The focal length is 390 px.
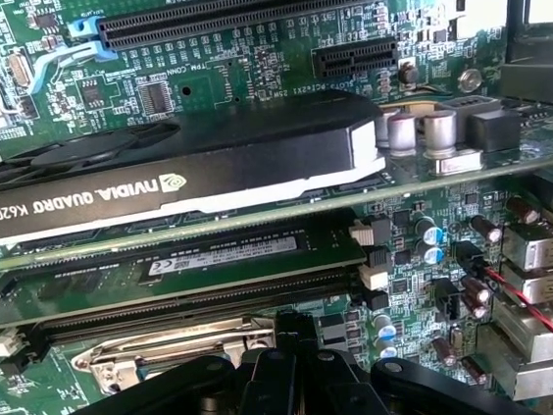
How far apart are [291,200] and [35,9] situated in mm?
107

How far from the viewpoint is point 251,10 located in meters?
0.114

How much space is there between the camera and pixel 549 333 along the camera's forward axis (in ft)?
0.500

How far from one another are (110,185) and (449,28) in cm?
12.1

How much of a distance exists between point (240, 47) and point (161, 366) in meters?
0.137

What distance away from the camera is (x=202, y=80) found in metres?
0.130

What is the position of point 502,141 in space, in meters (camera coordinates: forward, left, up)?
(0.080, -0.046, 0.013)

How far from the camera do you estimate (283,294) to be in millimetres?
162

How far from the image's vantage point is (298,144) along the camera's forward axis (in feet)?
0.229

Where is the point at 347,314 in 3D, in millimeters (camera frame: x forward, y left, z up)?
(174, -32, -48)

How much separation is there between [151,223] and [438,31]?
0.115 meters

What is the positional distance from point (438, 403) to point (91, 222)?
0.084 metres

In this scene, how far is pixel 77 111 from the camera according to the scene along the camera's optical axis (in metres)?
0.130

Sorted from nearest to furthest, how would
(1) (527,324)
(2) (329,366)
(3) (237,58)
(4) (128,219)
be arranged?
1. (4) (128,219)
2. (2) (329,366)
3. (3) (237,58)
4. (1) (527,324)

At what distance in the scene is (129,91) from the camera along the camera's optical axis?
0.129 metres

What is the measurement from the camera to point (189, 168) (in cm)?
6.9

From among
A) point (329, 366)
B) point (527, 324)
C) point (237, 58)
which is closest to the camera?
point (329, 366)

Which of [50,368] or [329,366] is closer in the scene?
[329,366]

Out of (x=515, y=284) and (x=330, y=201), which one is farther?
(x=515, y=284)

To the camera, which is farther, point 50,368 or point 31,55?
point 50,368

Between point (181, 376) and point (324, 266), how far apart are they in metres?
0.054

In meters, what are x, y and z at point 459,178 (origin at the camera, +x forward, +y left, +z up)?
(0.073, -0.034, 0.005)

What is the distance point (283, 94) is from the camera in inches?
5.27
